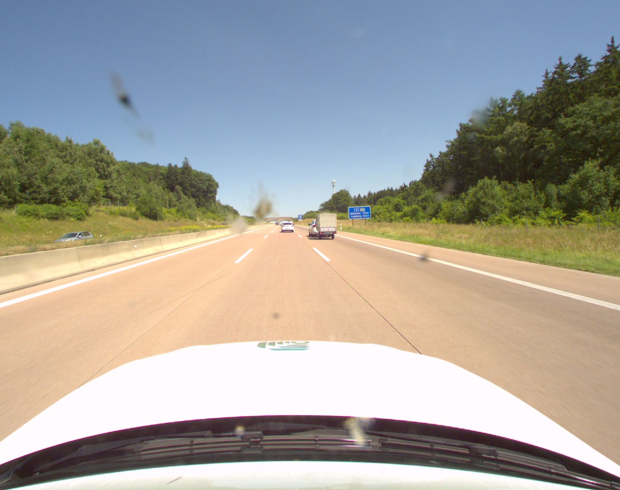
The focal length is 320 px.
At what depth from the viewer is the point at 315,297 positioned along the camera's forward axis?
6609mm

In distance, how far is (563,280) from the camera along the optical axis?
8.49m

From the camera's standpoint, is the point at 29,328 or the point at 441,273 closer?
the point at 29,328

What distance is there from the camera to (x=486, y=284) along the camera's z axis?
800 cm

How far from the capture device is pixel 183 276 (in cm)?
911

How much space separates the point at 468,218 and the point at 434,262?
4441 cm

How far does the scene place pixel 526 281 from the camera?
8.34 metres

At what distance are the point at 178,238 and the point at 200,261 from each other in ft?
26.3

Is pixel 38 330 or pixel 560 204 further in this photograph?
pixel 560 204

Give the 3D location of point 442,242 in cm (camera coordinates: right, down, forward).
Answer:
(773, -19, 2021)

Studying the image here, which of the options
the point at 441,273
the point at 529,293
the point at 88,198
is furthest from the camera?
the point at 88,198

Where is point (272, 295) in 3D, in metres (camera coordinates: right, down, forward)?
(-0.81, 1.02, 6.75)

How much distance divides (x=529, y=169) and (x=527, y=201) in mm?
28993

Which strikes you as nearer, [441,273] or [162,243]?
[441,273]

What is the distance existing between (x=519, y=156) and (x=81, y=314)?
233 ft

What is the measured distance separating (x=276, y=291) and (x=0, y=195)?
55.1 metres

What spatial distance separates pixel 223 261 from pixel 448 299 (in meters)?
8.62

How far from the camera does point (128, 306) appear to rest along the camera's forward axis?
588 centimetres

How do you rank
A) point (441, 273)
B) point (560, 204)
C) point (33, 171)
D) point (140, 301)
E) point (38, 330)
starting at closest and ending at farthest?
point (38, 330) < point (140, 301) < point (441, 273) < point (560, 204) < point (33, 171)

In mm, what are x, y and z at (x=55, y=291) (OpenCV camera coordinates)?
(-5978, 1067, 7118)

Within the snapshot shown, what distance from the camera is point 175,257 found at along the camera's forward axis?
46.8 ft

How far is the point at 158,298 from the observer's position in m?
6.45

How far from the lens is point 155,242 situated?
16.0 metres
